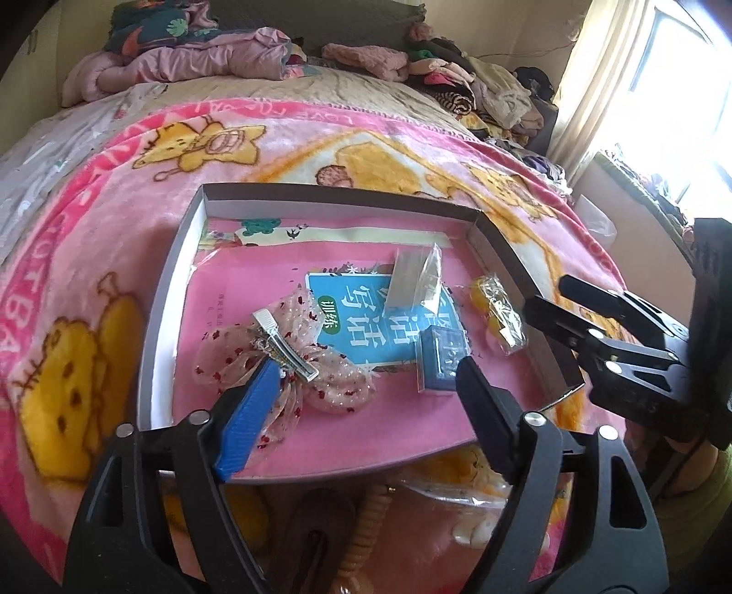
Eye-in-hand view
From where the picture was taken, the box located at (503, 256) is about two hundred seventy-five millimetres away.
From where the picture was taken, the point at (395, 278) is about two hundred thirty-one millimetres away.
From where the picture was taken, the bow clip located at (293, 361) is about one hundred thirty-nine millimetres away.
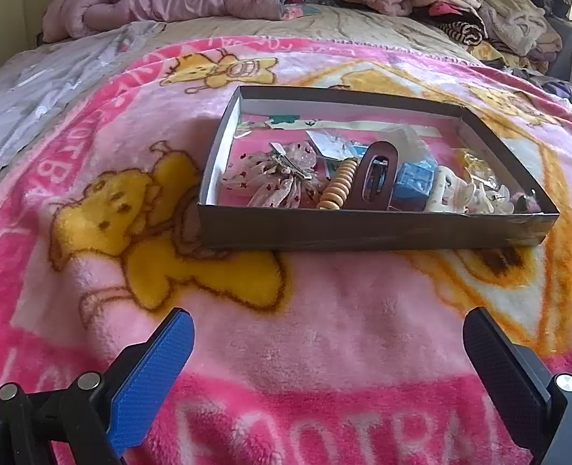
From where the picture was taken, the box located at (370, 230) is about two hundred twenty-two millimetres away.
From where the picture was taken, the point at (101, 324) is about one hundred seventy-two millimetres away.
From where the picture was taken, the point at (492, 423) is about one hundred fifty millimetres away.
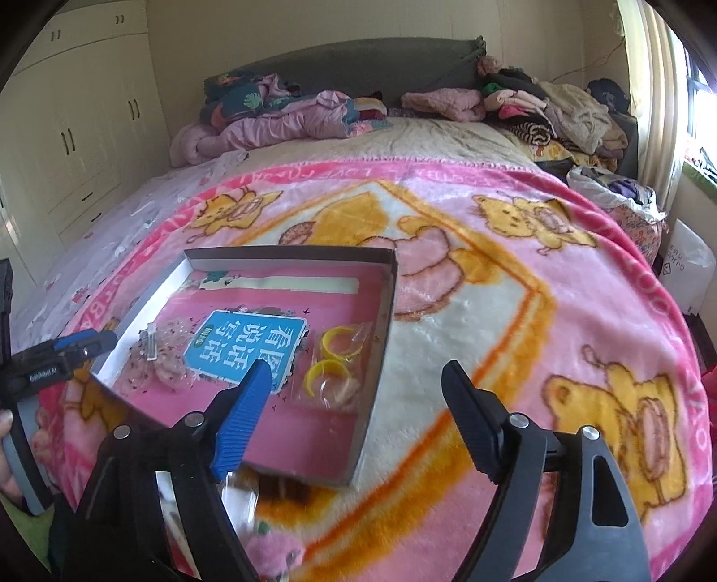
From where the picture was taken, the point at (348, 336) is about two hundred twenty-nine millimetres away.
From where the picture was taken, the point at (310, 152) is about eight hundred ninety-six millimetres away.
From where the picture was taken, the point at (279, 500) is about one hundred fifty millimetres away.
